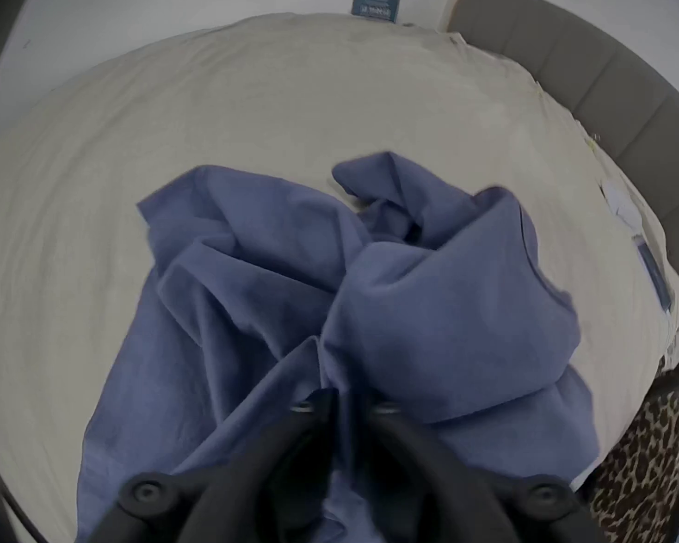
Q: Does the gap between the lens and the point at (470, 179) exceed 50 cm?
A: No.
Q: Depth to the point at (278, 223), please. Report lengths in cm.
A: Maybe 14 cm.
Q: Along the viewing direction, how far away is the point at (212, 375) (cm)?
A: About 12 cm from the camera.
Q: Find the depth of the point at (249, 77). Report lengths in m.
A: Roughly 0.27 m.
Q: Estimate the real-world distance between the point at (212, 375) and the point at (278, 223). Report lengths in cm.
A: Estimated: 9 cm.
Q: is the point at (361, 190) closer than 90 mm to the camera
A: No.
